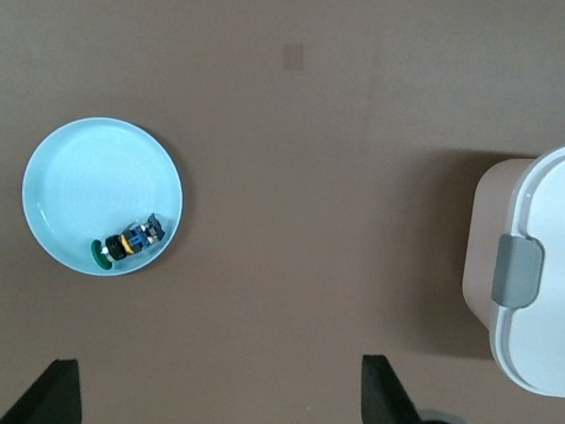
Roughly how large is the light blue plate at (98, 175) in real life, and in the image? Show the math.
Real size ≈ 18.6 cm
Opposite edges: (22, 197), (181, 197)
Size in pixels = 181 − 22 = 159 px
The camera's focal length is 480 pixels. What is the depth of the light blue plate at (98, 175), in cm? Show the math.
Depth = focal length × real size ÷ size in pixels = 480 × 18.6 ÷ 159 = 56.2 cm
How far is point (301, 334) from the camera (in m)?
0.590
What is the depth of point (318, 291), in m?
0.583
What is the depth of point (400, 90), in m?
0.552
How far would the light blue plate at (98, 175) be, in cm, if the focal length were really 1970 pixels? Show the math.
Depth = focal length × real size ÷ size in pixels = 1970 × 18.6 ÷ 159 = 230.5 cm
